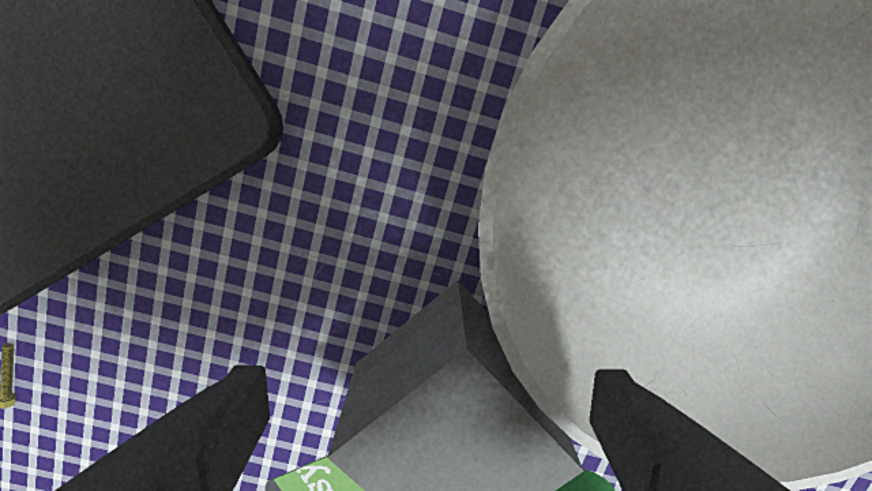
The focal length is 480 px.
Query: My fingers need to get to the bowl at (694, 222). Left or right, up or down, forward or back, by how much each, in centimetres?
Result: I'd say 7.4 cm right, 2.7 cm up and 4.2 cm forward.
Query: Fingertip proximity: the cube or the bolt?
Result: It's the cube that's closer.
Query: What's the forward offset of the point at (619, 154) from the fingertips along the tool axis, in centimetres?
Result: Roughly 4.2 cm.
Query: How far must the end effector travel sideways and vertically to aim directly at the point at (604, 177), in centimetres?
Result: Jog 4.8 cm right and 4.0 cm up.
